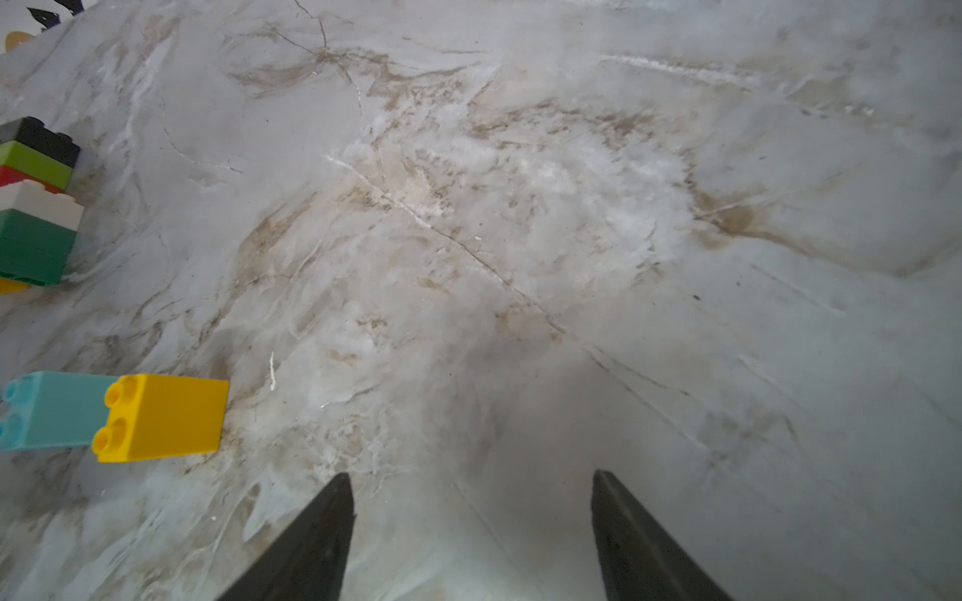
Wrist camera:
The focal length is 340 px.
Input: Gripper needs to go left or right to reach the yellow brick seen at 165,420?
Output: Left
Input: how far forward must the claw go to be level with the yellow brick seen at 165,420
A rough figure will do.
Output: 4 cm
